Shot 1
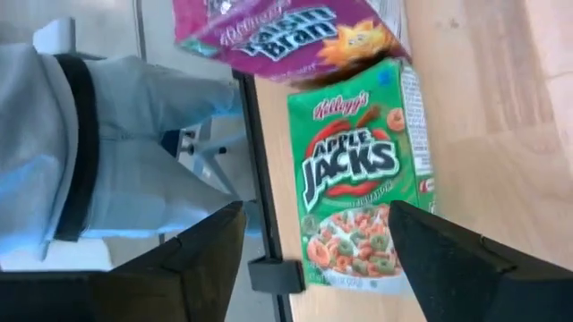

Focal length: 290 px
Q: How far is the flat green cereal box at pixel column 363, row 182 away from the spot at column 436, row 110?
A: about 0.066 meters
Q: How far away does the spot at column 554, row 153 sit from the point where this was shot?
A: about 0.137 meters
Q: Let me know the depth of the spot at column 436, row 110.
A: about 0.169 meters
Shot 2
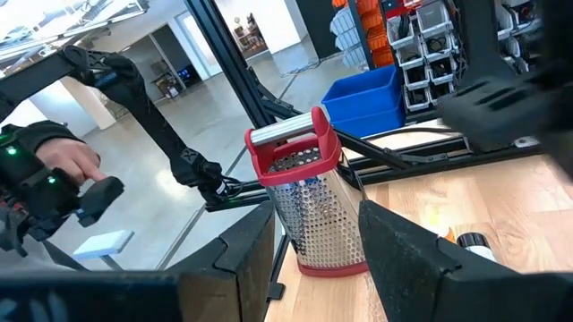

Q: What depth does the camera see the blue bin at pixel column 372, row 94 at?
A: about 2.028 meters
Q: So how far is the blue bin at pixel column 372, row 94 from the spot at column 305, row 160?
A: about 1.772 meters
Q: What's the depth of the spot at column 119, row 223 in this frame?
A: about 3.019 meters
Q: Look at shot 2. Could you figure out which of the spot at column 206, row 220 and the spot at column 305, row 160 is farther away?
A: the spot at column 206, row 220
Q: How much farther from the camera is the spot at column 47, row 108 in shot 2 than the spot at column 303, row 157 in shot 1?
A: 4.330 meters
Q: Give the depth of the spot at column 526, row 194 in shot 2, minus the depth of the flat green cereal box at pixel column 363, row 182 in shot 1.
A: 0.257 meters
